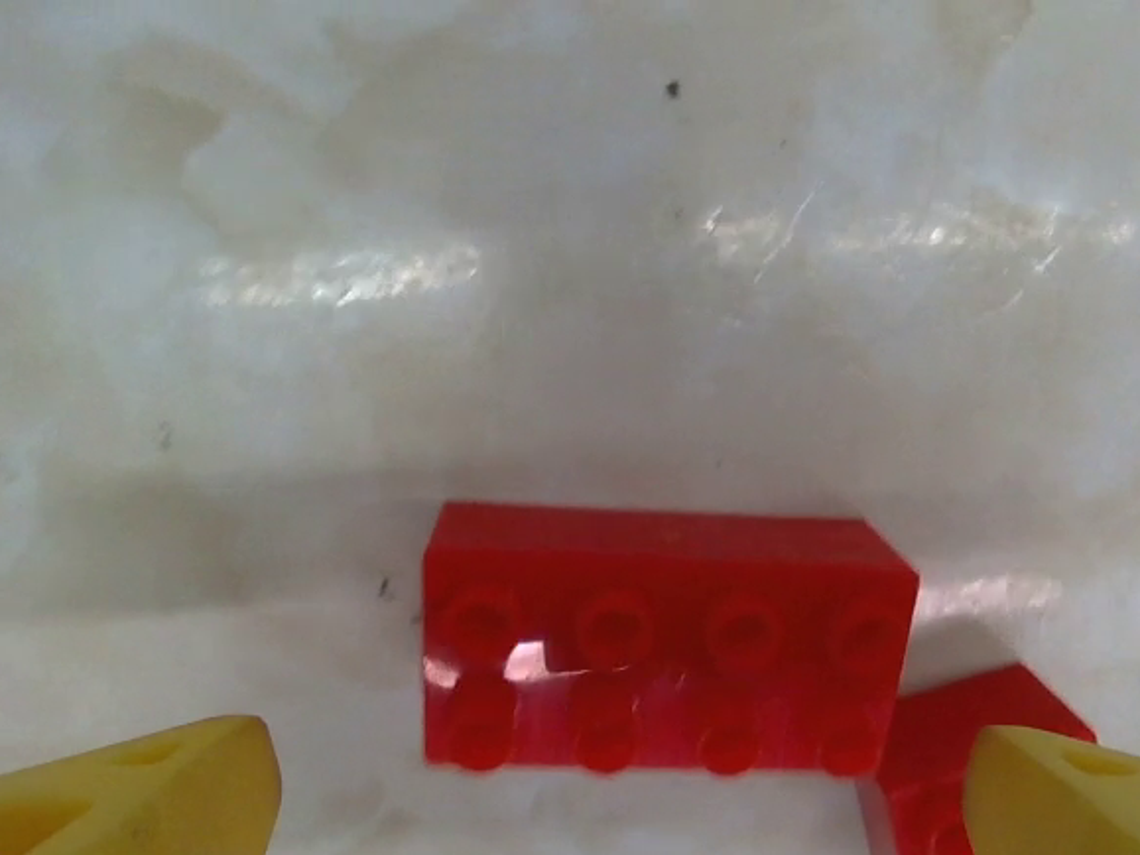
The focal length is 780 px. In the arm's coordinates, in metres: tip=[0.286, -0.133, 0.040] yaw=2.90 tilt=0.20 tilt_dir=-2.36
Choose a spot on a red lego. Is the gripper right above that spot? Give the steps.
Red lego: at (603, 641)
Going straight down, the gripper lands at: (616, 729)
Offset right in the picture ~ -0.002 m
Offset up in the picture ~ 0.013 m
Picture right, in the arm's axes = (cos(yaw), sin(yaw)) = (cos(2.90), sin(2.90)) = (-0.971, 0.239)
Picture up, in the arm's axes = (-sin(yaw), cos(yaw)) = (-0.239, -0.971)
Move = offset right * picture right + offset up * picture up = -0.002 * (-0.971, 0.239) + 0.013 * (-0.239, -0.971) = (-0.001, -0.013) m
New position = tip + move = (0.286, -0.133) + (-0.001, -0.013) = (0.285, -0.146) m
Length of the move = sqrt((-0.001)**2 + (-0.013)**2) = 0.013 m
Lined up (within 0.02 m)? 0.013 < 0.02, so yes
